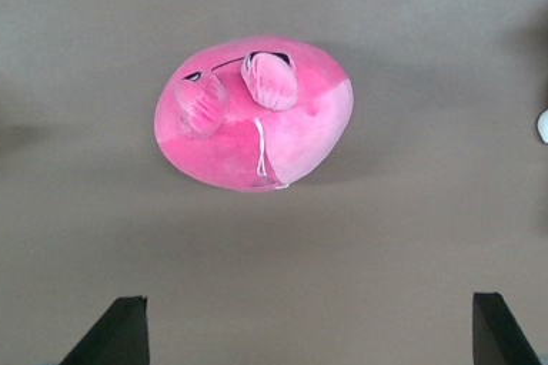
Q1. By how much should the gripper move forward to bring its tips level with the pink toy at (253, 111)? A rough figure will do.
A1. 11 inches

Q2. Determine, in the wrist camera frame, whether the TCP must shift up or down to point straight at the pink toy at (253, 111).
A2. up

